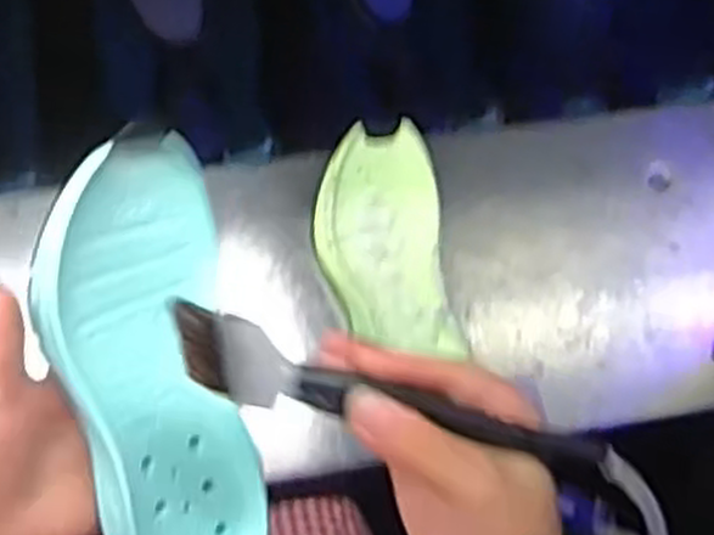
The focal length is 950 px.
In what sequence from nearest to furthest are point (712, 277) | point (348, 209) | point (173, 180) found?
1. point (173, 180)
2. point (348, 209)
3. point (712, 277)

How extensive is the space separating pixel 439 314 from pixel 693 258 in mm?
216

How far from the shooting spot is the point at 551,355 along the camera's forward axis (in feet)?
2.40

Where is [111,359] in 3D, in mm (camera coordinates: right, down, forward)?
(-104, 39, 394)

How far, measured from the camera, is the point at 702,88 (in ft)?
2.90

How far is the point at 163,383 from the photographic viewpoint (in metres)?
0.41

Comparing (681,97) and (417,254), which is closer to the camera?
(417,254)

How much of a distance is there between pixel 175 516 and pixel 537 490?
15.0 centimetres

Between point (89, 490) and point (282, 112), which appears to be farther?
point (282, 112)

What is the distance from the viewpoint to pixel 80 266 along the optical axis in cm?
38.1

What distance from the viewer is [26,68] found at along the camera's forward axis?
78.6 cm

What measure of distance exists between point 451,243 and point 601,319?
122 mm

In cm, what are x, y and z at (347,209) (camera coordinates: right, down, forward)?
(-0.9, -4.2, 70.6)

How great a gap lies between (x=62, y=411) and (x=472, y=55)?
0.61 metres

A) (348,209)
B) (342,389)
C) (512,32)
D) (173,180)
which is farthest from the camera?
(512,32)

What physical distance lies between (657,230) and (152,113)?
42.2cm

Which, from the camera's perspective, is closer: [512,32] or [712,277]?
[712,277]

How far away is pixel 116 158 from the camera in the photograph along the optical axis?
1.254 ft

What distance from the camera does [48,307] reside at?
1.219 ft

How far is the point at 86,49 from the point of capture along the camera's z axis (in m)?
0.78

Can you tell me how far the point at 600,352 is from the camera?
0.74 meters

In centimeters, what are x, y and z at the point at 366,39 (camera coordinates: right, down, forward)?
(0.7, -20.3, 85.3)

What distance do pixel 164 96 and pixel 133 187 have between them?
45.9 centimetres
